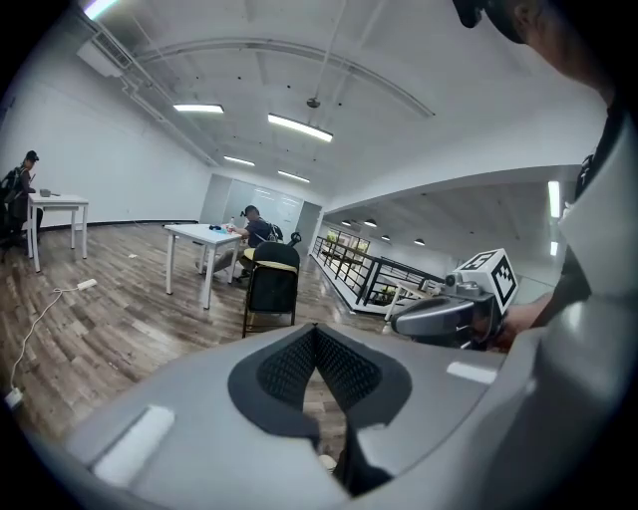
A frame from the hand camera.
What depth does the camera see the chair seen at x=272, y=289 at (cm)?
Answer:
128.9 cm
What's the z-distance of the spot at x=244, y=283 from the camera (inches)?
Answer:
88.4 in
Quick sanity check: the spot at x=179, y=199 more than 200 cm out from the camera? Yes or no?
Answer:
yes
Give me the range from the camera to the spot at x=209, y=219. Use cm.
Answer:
534.6 cm
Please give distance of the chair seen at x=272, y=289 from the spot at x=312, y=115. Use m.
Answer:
3.689 m
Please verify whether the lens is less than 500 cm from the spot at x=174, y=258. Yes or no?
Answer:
yes
